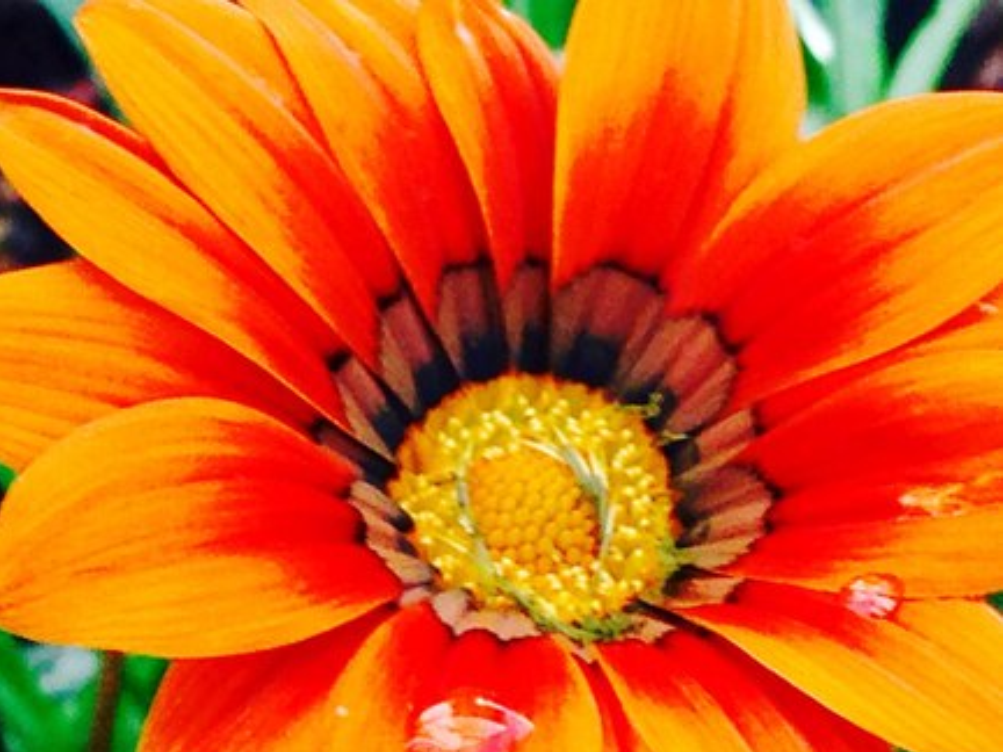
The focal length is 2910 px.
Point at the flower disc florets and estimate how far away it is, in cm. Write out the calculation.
Position in the image: (542, 502)
Edges: (412, 430), (667, 576)
Size in pixels = √((667 - 412)² + (576 - 430)²) = 294 px
True size ≈ 2.2 cm
Depth = focal length × true size / size in pixels = 2910 × 2.2 / 294 = 21.8 cm
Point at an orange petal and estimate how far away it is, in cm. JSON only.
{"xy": [66, 358], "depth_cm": 19.1}
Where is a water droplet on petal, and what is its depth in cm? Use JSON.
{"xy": [467, 734], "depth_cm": 18.7}
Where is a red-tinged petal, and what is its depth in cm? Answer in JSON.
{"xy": [179, 537], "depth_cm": 18.7}
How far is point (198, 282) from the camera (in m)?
0.194
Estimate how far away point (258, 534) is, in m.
0.192
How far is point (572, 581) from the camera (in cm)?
21.8
